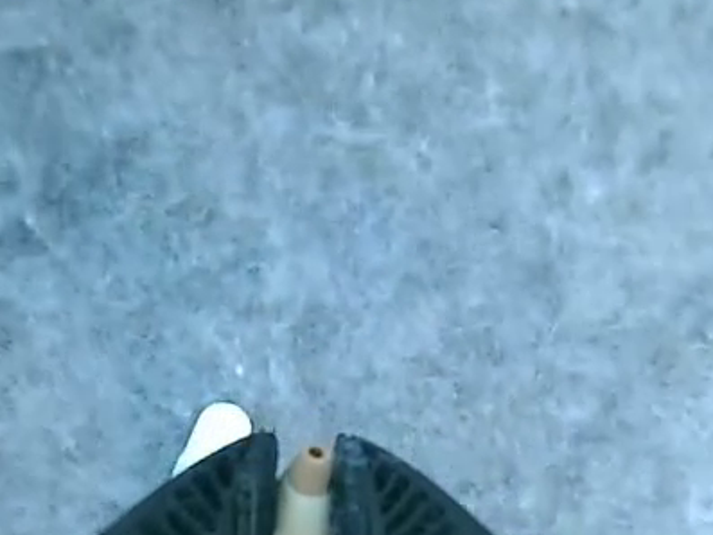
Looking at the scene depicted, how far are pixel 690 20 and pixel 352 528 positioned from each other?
3.88 inches

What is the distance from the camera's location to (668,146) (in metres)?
0.14

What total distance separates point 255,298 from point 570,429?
69mm

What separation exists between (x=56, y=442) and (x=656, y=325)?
0.406 ft

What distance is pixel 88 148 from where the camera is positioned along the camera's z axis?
14.7 cm

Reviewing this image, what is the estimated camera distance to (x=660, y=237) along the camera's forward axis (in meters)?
0.15

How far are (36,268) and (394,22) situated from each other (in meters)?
0.08

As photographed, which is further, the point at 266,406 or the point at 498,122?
the point at 266,406

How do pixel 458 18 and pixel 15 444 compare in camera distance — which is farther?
pixel 15 444

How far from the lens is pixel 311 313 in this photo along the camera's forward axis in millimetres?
156

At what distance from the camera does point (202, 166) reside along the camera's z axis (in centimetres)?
14.7

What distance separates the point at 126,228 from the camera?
152 mm

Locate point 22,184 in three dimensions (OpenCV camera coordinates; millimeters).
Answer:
(-61, -15, 149)

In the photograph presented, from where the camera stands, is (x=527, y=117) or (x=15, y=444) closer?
(x=527, y=117)

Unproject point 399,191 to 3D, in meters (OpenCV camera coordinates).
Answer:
(0.008, -0.014, 0.148)

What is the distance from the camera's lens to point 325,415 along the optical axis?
0.539 feet

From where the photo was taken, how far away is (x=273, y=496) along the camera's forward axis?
118 mm

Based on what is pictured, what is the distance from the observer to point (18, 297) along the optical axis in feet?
0.52

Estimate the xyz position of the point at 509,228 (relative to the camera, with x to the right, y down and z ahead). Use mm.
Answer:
(28, -7, 150)
